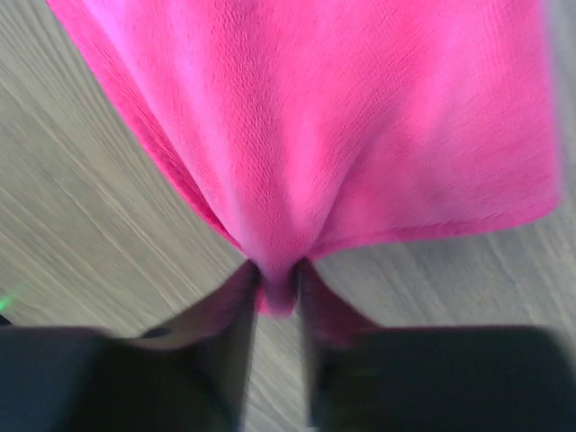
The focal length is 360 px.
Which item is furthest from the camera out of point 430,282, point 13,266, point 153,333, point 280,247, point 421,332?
point 13,266

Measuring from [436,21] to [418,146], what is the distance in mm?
38

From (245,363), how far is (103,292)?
0.468 ft

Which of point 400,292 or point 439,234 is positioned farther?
point 400,292

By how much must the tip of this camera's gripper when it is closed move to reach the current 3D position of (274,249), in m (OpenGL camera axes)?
(-0.001, 0.007, 0.014)

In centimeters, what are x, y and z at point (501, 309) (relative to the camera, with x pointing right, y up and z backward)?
(9.4, -4.0, -15.6)

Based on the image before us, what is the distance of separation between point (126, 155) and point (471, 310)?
6.55 inches

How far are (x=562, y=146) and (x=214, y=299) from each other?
0.401 feet

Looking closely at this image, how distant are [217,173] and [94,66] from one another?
5.8cm

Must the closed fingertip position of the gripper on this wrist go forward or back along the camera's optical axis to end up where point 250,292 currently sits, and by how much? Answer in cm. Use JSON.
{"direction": "back", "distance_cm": 4.0}

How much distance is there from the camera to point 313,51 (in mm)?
110

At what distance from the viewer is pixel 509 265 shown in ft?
0.474

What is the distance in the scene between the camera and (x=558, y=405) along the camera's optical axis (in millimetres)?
30

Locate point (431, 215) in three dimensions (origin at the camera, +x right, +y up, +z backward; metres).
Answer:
(0.054, 0.001, -0.134)

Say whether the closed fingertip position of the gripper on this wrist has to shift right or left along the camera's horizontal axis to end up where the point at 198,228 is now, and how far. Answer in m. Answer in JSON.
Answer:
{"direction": "left", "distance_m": 0.037}

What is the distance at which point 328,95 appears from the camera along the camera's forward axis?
0.116m

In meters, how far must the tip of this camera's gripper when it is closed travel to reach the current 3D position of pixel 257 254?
0.016

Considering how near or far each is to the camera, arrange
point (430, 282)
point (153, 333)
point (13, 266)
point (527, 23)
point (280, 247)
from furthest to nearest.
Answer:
point (13, 266)
point (430, 282)
point (280, 247)
point (527, 23)
point (153, 333)

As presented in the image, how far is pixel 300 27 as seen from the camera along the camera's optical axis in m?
0.107

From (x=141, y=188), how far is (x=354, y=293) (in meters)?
0.108

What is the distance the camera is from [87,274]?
0.195 meters

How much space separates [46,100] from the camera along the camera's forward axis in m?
0.144

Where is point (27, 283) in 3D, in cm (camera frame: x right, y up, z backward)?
(-15.6, -3.8, -21.0)

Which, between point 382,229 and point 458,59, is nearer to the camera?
point 458,59

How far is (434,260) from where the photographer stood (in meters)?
0.150

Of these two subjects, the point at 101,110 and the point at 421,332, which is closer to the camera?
the point at 421,332

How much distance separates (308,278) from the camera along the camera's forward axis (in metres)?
0.115
